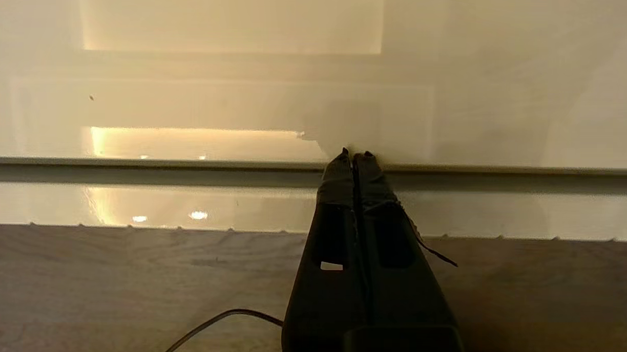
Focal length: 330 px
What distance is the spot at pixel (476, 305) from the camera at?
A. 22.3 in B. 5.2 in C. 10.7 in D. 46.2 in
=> A. 22.3 in
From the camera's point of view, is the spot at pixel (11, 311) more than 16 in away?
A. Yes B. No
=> A. Yes
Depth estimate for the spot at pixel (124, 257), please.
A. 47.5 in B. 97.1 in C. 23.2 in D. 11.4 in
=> C. 23.2 in
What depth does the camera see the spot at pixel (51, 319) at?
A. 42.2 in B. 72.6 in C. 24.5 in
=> C. 24.5 in
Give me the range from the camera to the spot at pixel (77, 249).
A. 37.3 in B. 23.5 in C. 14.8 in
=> B. 23.5 in
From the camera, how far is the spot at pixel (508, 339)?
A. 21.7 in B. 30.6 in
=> A. 21.7 in
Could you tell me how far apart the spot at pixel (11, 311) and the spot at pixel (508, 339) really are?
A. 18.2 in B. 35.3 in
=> B. 35.3 in
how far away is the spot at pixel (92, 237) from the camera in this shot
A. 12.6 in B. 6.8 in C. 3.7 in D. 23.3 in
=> D. 23.3 in
